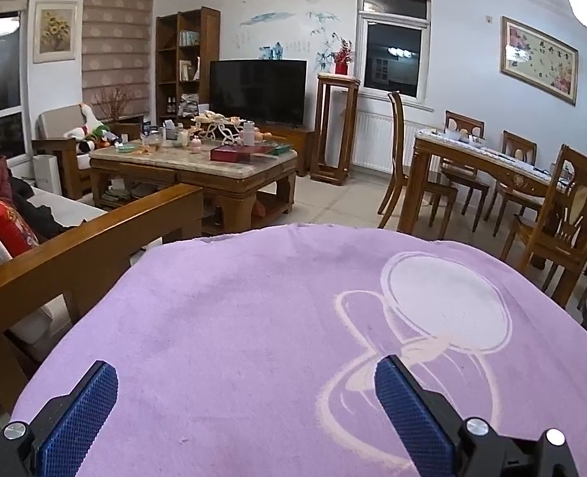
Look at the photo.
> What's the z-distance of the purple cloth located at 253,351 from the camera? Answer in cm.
22.7 centimetres
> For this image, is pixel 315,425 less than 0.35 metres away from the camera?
yes
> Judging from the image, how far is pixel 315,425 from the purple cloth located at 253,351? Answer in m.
0.075 metres
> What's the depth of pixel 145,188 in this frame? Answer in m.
2.059 metres
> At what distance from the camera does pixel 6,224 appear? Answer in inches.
24.8 inches
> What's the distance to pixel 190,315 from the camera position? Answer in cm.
25.0 centimetres
